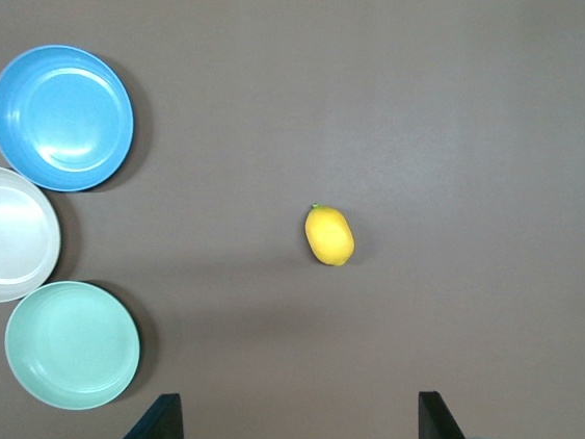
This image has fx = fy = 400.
(1) What would a ruler say the lemon is, lengthwise?
(A) 90mm
(B) 130mm
Solution: A
(2) Find the true width of the lemon.
(A) 126mm
(B) 59mm
Solution: B
(3) what is distance of the lemon to the camera
(A) 540mm
(B) 167mm
(C) 247mm
(D) 365mm
Solution: A
